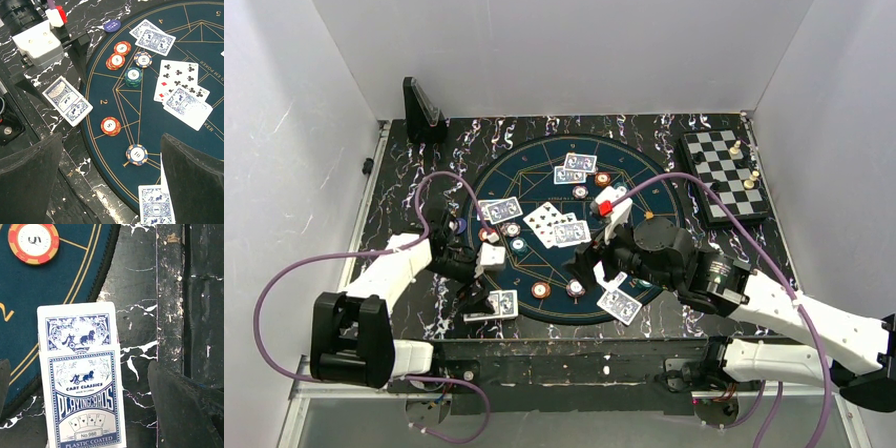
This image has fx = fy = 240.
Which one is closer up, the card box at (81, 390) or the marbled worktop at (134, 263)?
It looks like the card box is nearer.
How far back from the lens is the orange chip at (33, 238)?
That's 18.4 cm.
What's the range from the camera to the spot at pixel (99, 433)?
Its depth is about 19.4 cm.
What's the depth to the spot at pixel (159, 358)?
Close to 23.4 cm.
